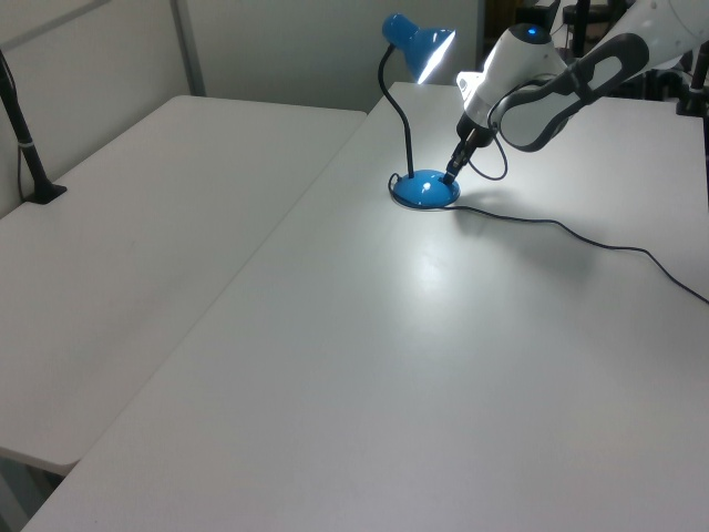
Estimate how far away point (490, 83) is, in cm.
116.1
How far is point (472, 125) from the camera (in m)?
1.236
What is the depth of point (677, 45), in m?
0.941
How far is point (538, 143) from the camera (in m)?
1.080
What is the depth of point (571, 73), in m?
1.000
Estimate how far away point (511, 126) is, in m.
1.078
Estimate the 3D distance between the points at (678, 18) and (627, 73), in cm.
9.2
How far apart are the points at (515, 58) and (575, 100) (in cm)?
14.7
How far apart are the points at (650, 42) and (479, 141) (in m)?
0.371
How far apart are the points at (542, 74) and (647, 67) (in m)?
0.195
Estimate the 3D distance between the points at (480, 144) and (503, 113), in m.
0.177
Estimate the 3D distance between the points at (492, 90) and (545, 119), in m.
0.152
